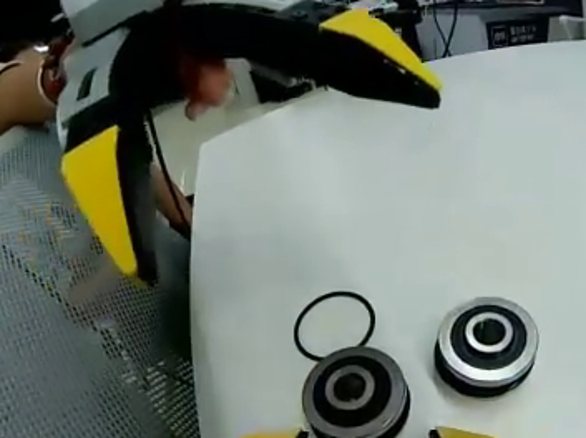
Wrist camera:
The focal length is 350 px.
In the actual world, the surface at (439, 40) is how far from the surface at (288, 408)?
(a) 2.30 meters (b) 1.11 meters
(a) 2.30 meters
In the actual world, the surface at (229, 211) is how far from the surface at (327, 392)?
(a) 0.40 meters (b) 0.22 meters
(b) 0.22 meters
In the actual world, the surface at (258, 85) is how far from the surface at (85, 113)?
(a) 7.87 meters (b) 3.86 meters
(b) 3.86 meters
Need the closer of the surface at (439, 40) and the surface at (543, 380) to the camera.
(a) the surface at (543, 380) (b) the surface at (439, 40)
(a) the surface at (543, 380)
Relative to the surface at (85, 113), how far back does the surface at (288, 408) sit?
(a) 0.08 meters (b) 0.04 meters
(b) 0.04 meters
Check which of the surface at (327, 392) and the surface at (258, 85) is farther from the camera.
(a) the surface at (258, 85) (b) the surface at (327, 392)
(a) the surface at (258, 85)
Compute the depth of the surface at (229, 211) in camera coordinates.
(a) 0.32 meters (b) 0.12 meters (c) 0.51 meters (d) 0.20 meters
(a) 0.32 meters
